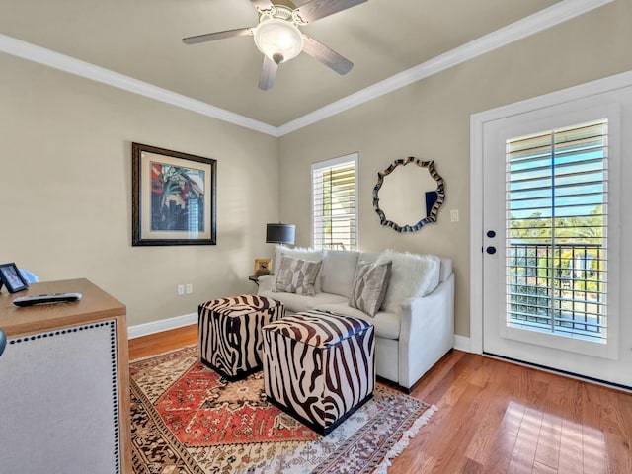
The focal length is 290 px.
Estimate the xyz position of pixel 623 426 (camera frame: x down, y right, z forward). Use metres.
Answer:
(1.04, 1.69, 1.58)

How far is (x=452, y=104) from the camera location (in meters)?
2.62

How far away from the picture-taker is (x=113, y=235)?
2.90 meters

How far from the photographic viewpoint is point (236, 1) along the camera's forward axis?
6.49 ft

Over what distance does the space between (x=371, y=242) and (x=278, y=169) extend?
198 cm

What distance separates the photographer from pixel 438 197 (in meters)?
2.67

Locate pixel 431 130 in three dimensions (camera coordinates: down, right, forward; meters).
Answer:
(-1.02, 1.10, 2.76)

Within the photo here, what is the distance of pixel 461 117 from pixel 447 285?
1498mm

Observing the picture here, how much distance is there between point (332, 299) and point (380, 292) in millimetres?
589

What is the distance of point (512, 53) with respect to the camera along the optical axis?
90.1 inches

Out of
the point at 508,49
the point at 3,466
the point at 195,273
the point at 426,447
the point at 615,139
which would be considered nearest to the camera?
the point at 3,466

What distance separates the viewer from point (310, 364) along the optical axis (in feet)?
5.11

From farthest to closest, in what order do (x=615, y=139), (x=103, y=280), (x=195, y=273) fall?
(x=195, y=273) → (x=103, y=280) → (x=615, y=139)

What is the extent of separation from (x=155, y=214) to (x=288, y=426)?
2586mm

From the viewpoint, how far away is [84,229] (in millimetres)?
2734

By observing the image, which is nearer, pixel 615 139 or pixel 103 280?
pixel 615 139

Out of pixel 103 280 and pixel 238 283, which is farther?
pixel 238 283

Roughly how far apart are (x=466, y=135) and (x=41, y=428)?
3.08m

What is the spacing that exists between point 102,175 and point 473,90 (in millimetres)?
3542

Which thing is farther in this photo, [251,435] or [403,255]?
[403,255]

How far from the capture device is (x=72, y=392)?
890 millimetres

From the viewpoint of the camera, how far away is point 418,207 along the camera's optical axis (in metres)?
2.84

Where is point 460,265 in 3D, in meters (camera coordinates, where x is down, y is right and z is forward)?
(0.25, 1.29, 2.57)
